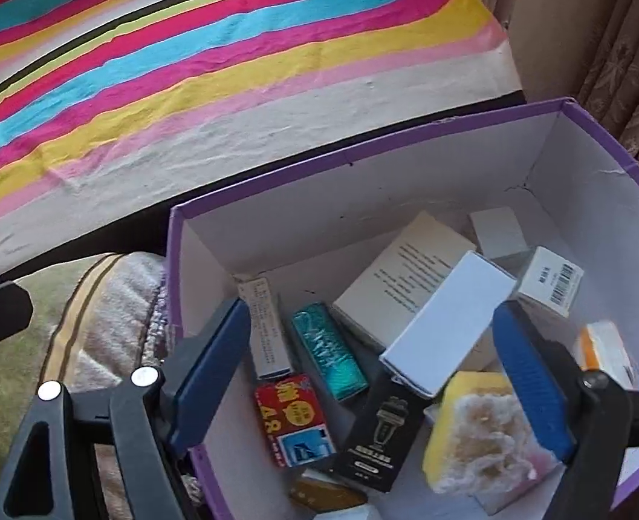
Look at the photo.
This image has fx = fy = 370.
Question: From where the camera stands, is point (563, 48) or point (383, 456) closer?
Answer: Point (383, 456)

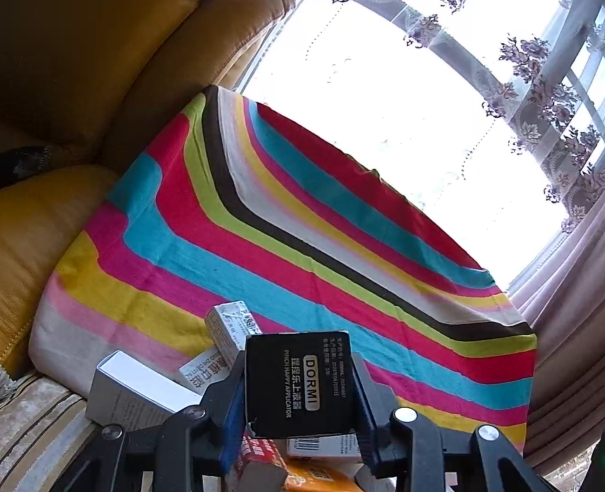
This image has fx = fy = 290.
Question: From where the camera stands, is point (381, 219) or point (255, 446) closer?
Answer: Point (255, 446)

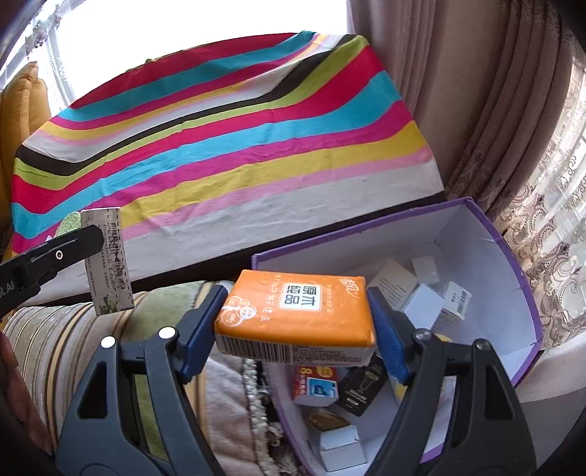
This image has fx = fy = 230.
Question: From where the camera stands, is point (270, 129) or point (115, 240) closer?
Answer: Point (115, 240)

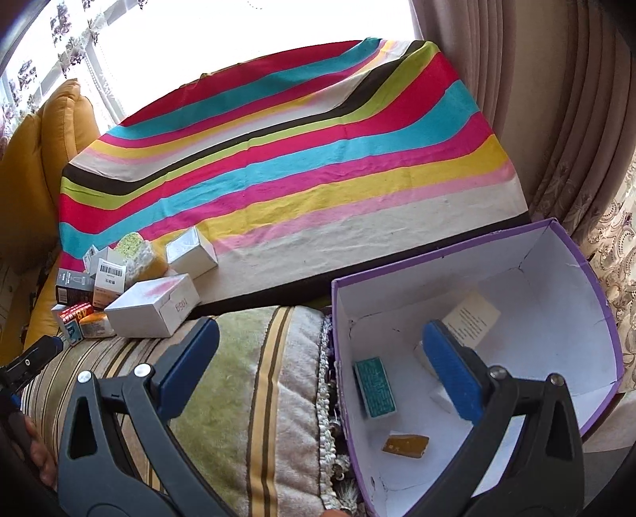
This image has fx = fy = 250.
Question: From where the camera stands, is point (334, 102) or point (401, 429) closer?
Answer: Point (401, 429)

